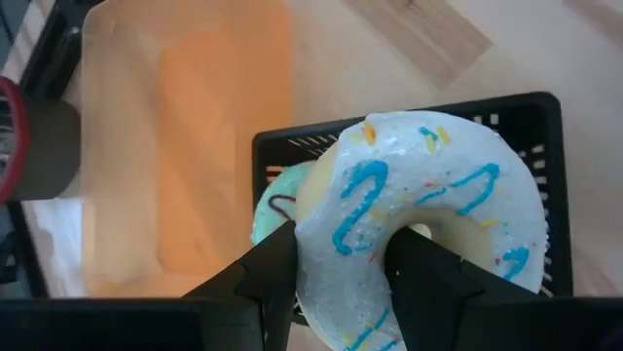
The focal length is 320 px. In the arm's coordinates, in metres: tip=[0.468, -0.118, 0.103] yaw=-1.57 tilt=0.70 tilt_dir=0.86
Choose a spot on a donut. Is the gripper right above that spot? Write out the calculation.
Donut: pixel (419, 209)
Spot straight below the gripper: (342, 233)
Offset right in the image ≈ 0.028 m
Offset up in the image ≈ 0.009 m
Image right, in the arm's axes = (cos(yaw), sin(yaw)) = (cos(-1.57), sin(-1.57)) = (0.001, -1.000)
Image up, in the arm's axes = (-sin(yaw), cos(yaw)) = (1.000, 0.001)
Move = offset right · image right + offset up · image up = 0.028 · (0.001, -1.000) + 0.009 · (1.000, 0.001) = (0.009, -0.028) m
Goal = tip + move = (0.468, -0.118) + (0.009, -0.028) = (0.477, -0.146) m
Length of the move = √(0.009² + (-0.028)²) = 0.029 m
Lined up (within 0.02 m)? 0.029 ≥ 0.02, so no
